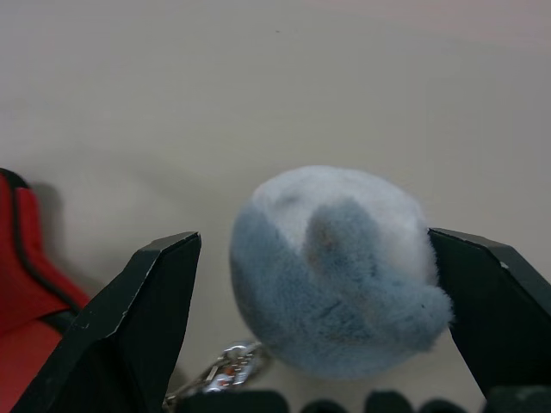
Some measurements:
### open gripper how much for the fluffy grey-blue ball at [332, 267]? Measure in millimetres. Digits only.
55

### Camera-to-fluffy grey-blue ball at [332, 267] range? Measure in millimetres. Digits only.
74

